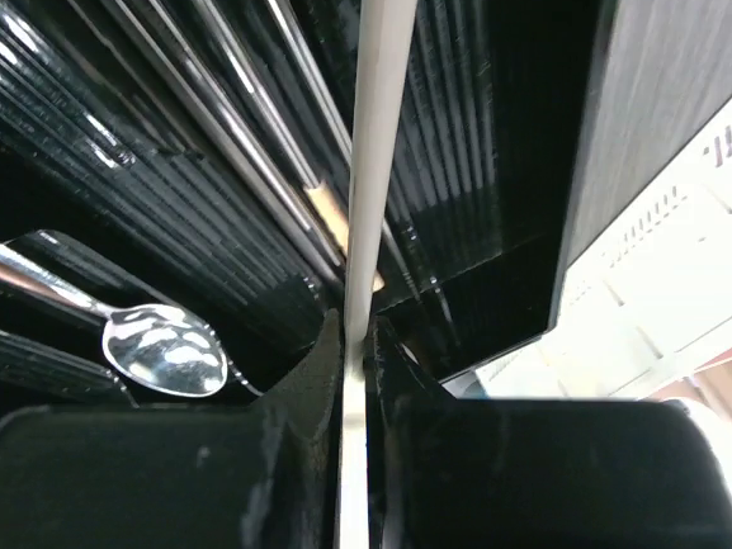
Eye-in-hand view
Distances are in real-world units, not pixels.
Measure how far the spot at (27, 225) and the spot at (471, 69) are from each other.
Approx. 13.0 cm
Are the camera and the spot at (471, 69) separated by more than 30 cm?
Nope
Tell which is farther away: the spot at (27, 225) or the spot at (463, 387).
The spot at (463, 387)
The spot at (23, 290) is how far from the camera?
Approx. 14.8 cm
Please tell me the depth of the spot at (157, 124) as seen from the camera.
Approx. 12.2 cm
